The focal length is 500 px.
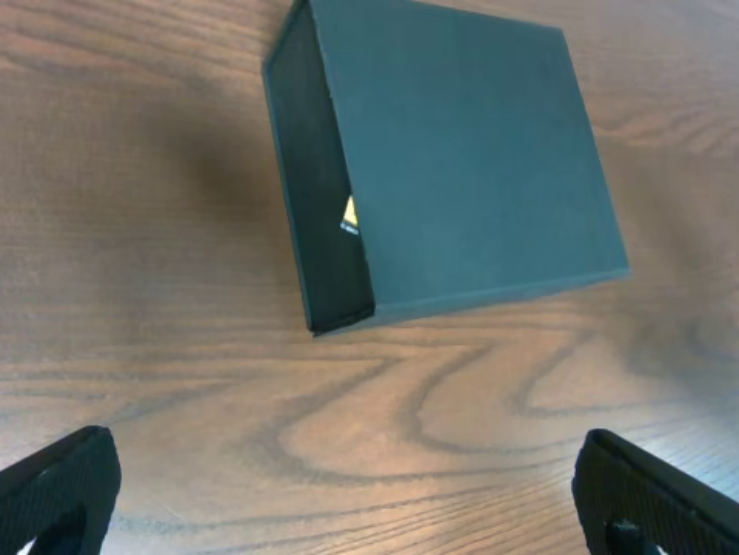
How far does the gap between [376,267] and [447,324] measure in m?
0.135

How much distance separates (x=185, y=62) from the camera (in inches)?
12.10

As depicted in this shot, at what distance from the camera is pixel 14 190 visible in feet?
0.807

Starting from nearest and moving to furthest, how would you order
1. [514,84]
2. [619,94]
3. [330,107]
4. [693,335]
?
[330,107] → [514,84] → [693,335] → [619,94]

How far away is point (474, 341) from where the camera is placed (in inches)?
14.44

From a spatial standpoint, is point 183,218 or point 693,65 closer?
point 183,218

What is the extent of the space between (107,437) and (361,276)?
163 mm

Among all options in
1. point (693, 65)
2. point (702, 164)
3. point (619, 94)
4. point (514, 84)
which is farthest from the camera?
point (693, 65)

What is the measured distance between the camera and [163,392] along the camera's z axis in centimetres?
25.9

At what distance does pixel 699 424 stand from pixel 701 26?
0.512 metres

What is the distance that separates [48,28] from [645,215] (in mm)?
517

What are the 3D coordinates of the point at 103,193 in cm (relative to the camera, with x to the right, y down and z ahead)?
(-14.6, -4.6, 26.7)

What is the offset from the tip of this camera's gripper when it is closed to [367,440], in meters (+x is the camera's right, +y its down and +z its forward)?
(0.004, 0.067, 0.214)

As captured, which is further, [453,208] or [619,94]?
[619,94]

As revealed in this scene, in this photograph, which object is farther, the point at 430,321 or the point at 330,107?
the point at 430,321

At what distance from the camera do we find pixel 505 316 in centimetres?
38.6

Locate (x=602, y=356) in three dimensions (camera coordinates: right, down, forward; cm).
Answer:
(19.5, 6.7, 42.9)

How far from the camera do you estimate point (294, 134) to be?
0.297 metres

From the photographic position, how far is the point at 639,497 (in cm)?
7.8

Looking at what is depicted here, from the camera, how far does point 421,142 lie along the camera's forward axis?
272 mm

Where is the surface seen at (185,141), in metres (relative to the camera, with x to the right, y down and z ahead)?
(-0.111, -0.082, 0.296)

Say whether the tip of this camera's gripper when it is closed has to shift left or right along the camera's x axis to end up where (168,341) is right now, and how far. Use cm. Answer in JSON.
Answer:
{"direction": "left", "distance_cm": 10.3}

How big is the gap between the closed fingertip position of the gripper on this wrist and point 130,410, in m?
0.197

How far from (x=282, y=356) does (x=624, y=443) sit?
0.752 feet

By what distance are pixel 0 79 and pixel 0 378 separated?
15.7 centimetres

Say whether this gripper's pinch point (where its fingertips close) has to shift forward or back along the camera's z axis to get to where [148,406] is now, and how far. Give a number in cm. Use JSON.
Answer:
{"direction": "forward", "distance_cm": 15.9}

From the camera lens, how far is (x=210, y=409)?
0.881 feet
